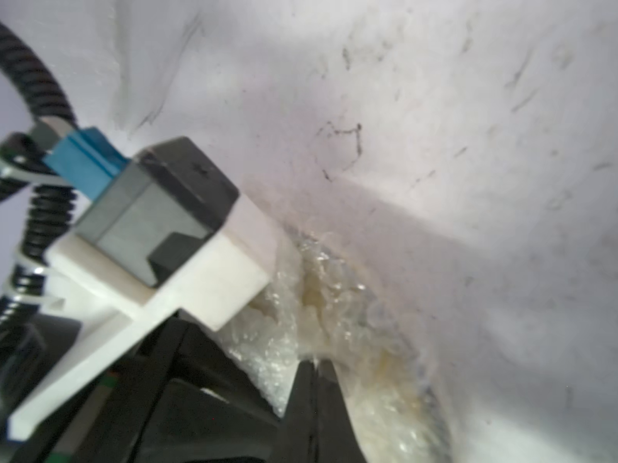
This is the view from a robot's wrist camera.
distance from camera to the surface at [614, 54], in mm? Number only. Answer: 56
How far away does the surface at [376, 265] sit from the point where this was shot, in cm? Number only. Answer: 10.4
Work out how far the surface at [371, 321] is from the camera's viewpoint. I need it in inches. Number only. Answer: 4.3
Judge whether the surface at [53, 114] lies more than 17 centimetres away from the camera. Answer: No
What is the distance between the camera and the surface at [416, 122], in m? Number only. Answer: 0.083
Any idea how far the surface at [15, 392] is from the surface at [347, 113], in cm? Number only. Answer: 13.6
